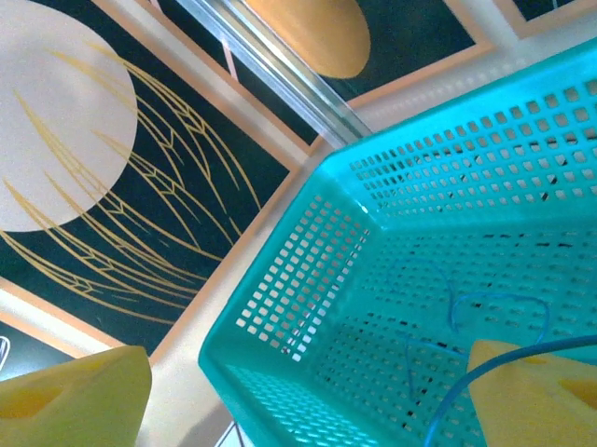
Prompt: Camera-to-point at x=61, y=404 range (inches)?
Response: 2.5 inches from the camera.

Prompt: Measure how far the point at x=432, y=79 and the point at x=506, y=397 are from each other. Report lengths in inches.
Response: Around 13.0 inches, point to point.

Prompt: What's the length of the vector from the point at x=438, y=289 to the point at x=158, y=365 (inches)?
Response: Somewhere around 14.5 inches.

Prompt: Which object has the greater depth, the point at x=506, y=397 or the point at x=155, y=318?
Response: The point at x=155, y=318 is further away.

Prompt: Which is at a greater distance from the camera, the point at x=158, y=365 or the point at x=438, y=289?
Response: the point at x=158, y=365

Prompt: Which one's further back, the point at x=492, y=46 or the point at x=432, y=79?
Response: It would be the point at x=432, y=79.

